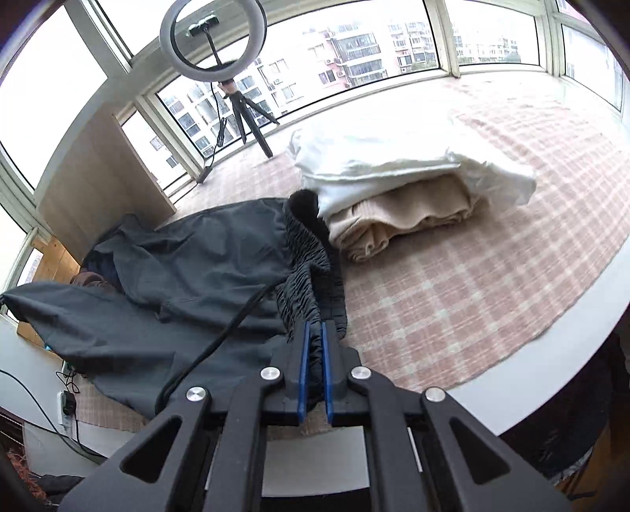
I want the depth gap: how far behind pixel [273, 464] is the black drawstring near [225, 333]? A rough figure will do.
0.08 m.
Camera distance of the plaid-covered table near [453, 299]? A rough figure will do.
0.19 m.
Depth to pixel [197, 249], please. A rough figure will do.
0.36 m.
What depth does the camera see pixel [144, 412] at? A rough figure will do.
0.19 m.
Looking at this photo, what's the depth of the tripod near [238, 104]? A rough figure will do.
0.42 m.
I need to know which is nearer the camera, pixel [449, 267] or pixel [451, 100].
Pixel [449, 267].
